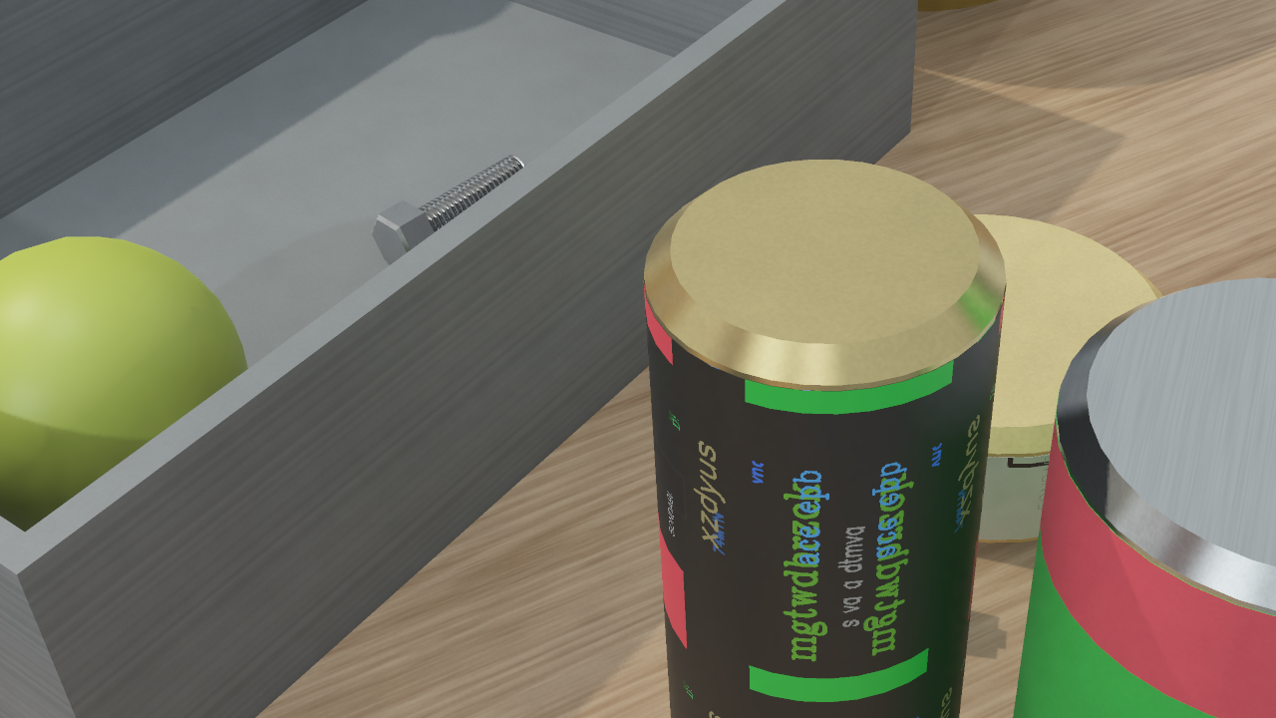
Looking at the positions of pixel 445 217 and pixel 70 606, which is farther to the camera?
pixel 445 217

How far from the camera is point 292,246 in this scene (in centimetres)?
48.3

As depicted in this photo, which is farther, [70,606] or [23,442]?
[23,442]

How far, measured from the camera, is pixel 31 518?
14.31 inches

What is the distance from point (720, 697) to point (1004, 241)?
16.9 centimetres

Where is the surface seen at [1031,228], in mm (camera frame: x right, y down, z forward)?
(95, -31, 419)

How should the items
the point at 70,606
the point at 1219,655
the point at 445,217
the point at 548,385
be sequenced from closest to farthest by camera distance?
the point at 1219,655, the point at 70,606, the point at 548,385, the point at 445,217

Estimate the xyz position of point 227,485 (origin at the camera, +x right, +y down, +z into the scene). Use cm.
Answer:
(-7.8, 2.4, 32.8)

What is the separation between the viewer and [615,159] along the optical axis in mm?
394

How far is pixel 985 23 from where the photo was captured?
22.17 inches

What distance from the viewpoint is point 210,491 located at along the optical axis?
0.324m

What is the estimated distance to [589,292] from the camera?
0.406 m

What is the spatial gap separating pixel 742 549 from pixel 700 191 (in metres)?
0.182

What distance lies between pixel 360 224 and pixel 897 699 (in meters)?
0.257

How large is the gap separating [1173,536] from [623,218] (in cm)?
19.2

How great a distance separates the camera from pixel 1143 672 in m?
0.254

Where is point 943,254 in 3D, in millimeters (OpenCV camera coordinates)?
(44, -15, 250)

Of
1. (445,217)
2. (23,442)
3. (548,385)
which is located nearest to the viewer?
(23,442)

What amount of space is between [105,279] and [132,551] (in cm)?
7.5

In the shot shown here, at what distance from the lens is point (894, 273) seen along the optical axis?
0.811 feet

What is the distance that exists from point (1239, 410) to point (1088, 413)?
0.073 feet

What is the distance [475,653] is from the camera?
1.220ft
